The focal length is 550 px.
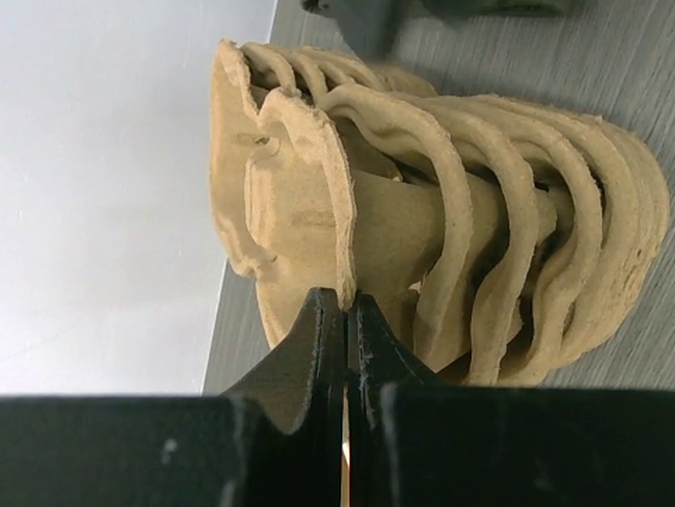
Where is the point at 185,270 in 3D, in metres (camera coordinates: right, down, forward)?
(-0.134, 0.015, 0.495)

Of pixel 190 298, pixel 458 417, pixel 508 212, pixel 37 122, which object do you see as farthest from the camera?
pixel 190 298

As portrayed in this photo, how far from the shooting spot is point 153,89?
395 millimetres

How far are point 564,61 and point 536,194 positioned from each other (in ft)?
0.44

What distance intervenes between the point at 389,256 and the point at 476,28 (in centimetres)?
20.9

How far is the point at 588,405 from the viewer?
0.03 m

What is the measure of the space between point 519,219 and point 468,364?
52mm

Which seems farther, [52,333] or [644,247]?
[52,333]

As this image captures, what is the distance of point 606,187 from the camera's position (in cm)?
18.5

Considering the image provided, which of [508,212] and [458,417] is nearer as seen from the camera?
[458,417]

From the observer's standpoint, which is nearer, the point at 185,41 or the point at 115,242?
the point at 185,41

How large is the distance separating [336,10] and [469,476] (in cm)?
11.0

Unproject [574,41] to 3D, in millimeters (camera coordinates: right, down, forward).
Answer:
(118, -106, 266)

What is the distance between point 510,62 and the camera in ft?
0.96

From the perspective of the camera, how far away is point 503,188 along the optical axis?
0.17 m

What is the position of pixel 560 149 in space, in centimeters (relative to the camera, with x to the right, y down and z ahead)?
(7.2, -3.4, 17.4)

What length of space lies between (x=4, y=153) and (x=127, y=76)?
0.09 m

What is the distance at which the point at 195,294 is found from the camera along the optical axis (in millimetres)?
516

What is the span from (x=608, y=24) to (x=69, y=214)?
0.36m

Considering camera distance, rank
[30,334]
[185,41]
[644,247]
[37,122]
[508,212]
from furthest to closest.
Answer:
1. [30,334]
2. [185,41]
3. [37,122]
4. [644,247]
5. [508,212]

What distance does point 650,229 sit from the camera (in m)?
0.20

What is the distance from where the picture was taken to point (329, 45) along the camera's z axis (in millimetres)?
384

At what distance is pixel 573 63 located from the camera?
0.880 feet
